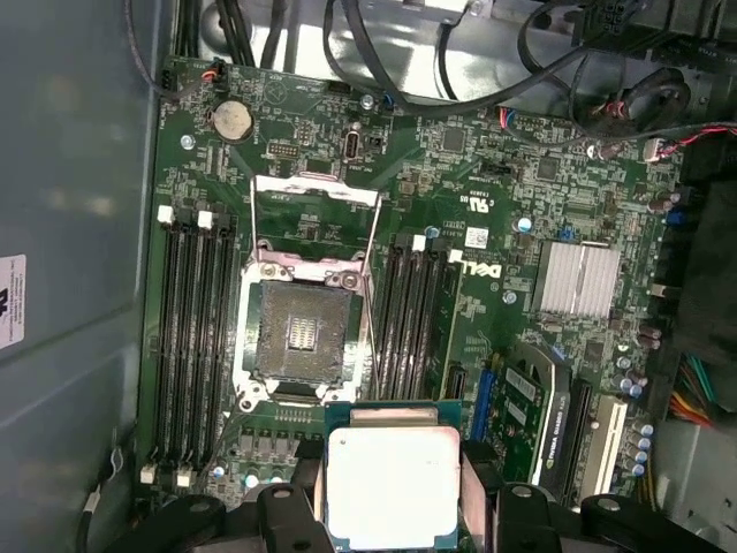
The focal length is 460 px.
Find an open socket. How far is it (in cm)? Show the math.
Pixel: (296, 334)
Edge pixels: (240, 289), (369, 300)
Size in pixels = sqrt((369 - 240)**2 + (300 - 289)**2) = 129 px
Physical size ~ 7.4 cm
Depth = focal length * physical size / size in pixels = 460 * 7.4 / 129 = 26.4 cm
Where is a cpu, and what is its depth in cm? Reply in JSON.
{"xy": [393, 485], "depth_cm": 14.3}
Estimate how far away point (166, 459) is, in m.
0.265
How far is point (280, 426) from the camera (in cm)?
27.7
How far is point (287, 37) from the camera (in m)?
0.259
